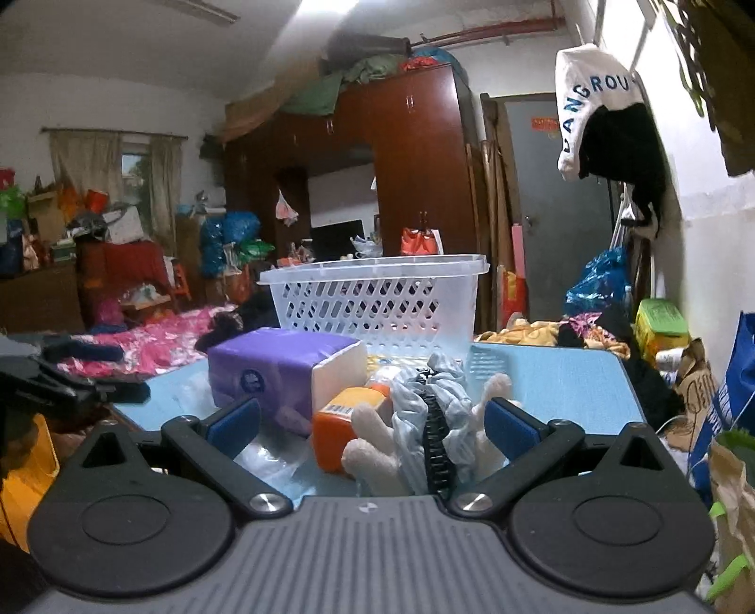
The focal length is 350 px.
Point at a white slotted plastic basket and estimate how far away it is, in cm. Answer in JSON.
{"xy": [407, 305], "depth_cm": 38.9}
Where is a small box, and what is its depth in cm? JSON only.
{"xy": [292, 371], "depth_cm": 26.2}
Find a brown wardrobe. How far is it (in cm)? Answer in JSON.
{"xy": [410, 124], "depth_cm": 249.5}
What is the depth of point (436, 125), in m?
2.403
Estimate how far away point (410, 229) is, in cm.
270.2
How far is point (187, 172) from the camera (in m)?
3.517
